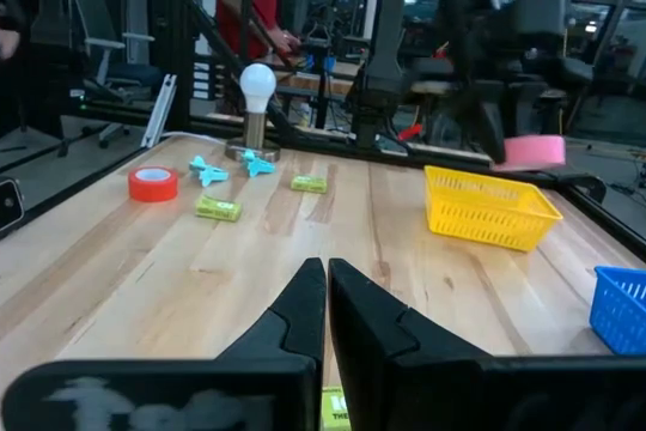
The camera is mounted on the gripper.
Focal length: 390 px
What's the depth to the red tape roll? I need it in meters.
It's 0.485 m away.
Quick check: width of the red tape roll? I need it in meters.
Around 0.057 m, I'd say.
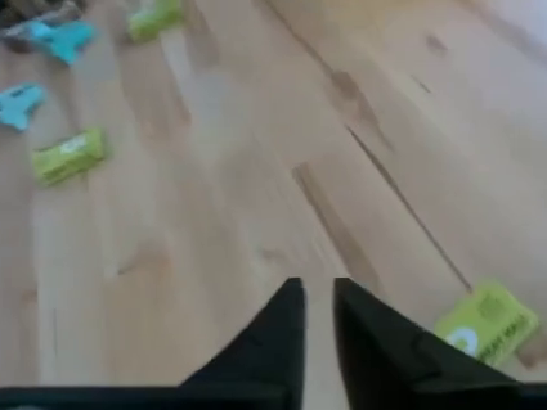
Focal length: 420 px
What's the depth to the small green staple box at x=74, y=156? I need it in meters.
It's 0.302 m away.
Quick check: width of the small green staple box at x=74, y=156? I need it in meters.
Around 0.025 m, I'd say.
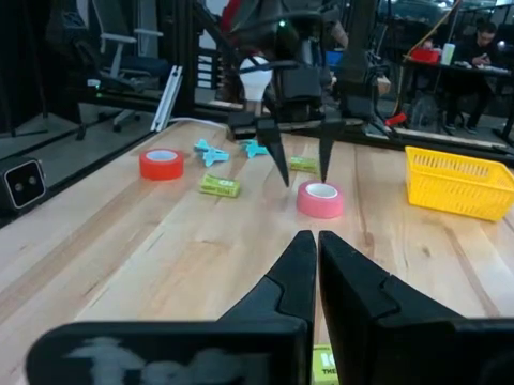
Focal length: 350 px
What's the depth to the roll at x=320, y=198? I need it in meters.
It's 0.439 m away.
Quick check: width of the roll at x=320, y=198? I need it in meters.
Around 0.059 m, I'd say.
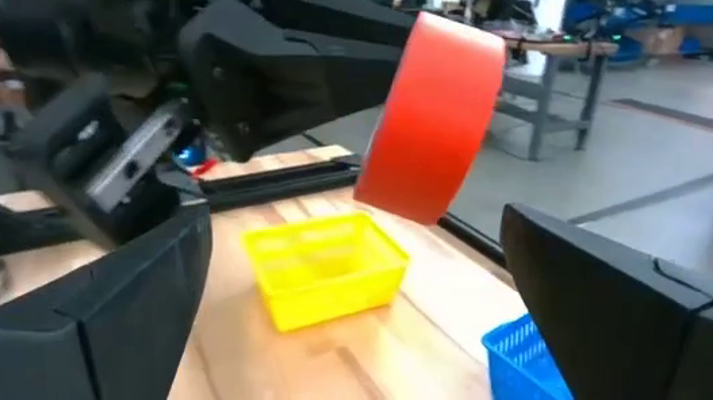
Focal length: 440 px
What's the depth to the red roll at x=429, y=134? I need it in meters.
It's 0.112 m away.
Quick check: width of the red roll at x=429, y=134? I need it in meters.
Around 0.026 m, I'd say.
